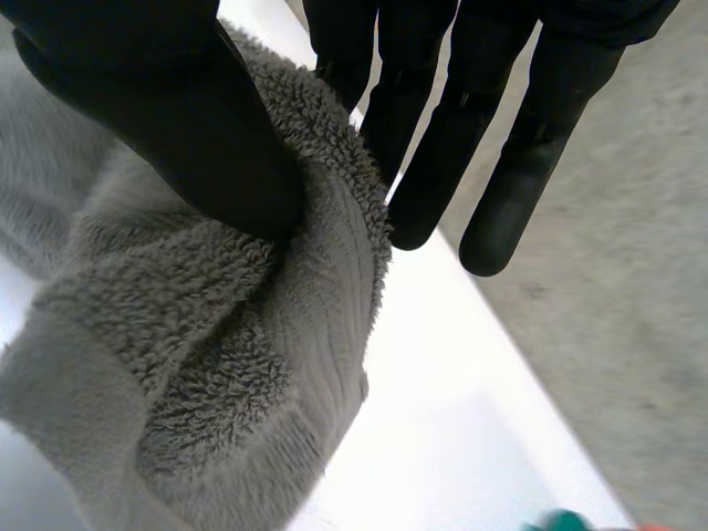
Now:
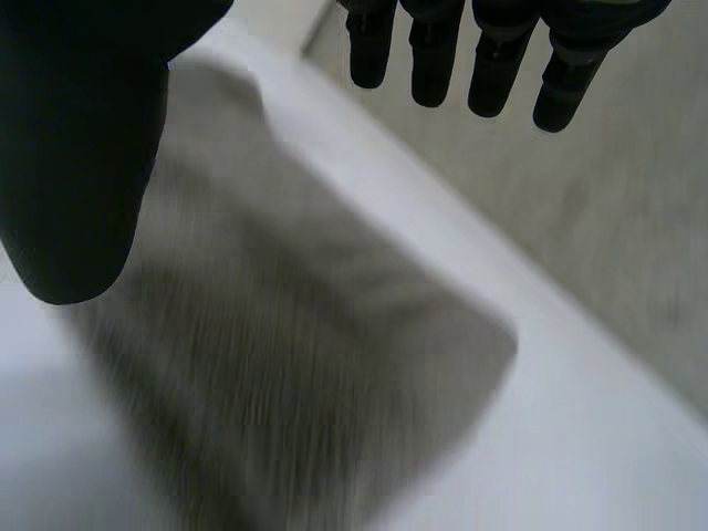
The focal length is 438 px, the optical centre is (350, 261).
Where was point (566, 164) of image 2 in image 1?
[483, 155]
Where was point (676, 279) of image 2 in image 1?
[544, 270]
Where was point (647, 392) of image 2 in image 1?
[491, 356]
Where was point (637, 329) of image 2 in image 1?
[508, 305]
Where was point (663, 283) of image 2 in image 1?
[534, 272]
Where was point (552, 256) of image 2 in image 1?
[457, 233]
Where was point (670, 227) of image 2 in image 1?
[550, 226]
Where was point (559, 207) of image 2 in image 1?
[470, 191]
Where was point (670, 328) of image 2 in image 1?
[532, 308]
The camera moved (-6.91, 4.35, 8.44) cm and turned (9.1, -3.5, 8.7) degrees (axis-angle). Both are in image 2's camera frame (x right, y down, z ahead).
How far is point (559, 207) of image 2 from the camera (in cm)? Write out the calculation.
Match in image 1: (470, 191)
Lens distortion: small
With the camera's turn undone = (470, 191) rotated by (-9.1, 3.5, -8.7) degrees = (490, 241)
Parallax in x = 490 - 559 = -69 px
Pixels from centre = 490 - 350 = 140 px
Depth = (focal length * move right - pixels from centre * move ahead) / parallax = (438 * (-6.91) - 140 * 8.44) / (-69) = (-3026.58 - 1181.6) / (-69) = -4208.18 / (-69) = 61.0 cm
